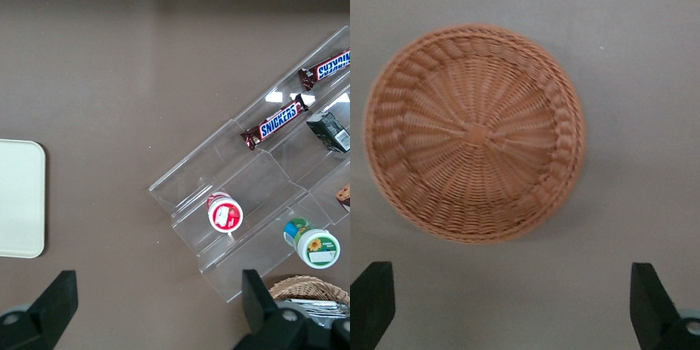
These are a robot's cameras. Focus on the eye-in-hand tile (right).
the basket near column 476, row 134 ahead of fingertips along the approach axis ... 16.5 inches
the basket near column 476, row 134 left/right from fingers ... left by 3.3 inches
